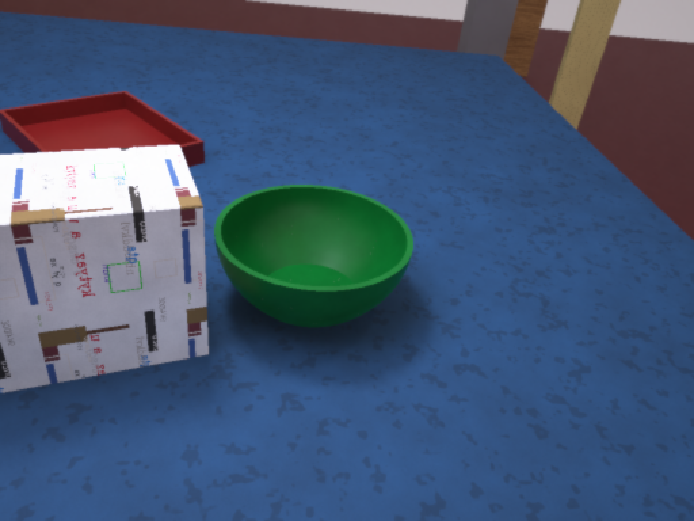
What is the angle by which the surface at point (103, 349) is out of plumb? 0°
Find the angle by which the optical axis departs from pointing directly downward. 56°
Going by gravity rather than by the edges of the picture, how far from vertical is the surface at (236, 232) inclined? 20°
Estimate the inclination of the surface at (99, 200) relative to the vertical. 90°
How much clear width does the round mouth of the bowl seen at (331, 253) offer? 13.9 cm
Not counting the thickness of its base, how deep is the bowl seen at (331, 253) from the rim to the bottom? 5.8 cm
